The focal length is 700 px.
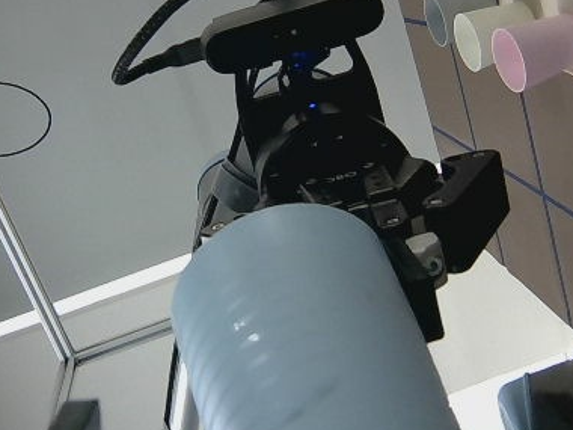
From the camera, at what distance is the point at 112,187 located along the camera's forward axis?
2.316 meters

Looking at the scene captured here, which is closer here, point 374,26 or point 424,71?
point 374,26

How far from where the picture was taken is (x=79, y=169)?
228.1cm

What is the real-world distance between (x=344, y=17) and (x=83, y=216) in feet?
7.073

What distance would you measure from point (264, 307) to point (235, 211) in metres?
0.210

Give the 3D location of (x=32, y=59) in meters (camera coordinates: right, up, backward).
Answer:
(-0.783, 0.477, -2.101)

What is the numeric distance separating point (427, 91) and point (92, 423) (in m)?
1.392

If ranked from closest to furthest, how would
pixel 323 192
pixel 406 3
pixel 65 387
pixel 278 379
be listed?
pixel 278 379 < pixel 323 192 < pixel 406 3 < pixel 65 387

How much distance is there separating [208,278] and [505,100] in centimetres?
94.5

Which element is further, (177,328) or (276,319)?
(177,328)

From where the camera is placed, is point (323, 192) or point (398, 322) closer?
point (398, 322)

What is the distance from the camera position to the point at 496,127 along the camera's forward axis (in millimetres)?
1160

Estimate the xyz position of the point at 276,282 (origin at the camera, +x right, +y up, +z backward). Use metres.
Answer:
(-0.003, -0.021, -0.215)

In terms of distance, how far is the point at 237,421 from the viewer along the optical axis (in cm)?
19.2

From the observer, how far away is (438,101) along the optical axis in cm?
141.5

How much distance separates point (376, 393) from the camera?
18.6 centimetres

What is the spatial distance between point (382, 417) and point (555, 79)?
819mm

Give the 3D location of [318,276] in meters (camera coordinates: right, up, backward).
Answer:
(0.010, -0.019, -0.216)

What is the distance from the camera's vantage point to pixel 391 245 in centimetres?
26.6

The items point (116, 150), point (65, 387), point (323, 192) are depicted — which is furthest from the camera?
point (116, 150)

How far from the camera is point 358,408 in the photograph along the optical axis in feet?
0.593

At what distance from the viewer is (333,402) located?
0.182 m
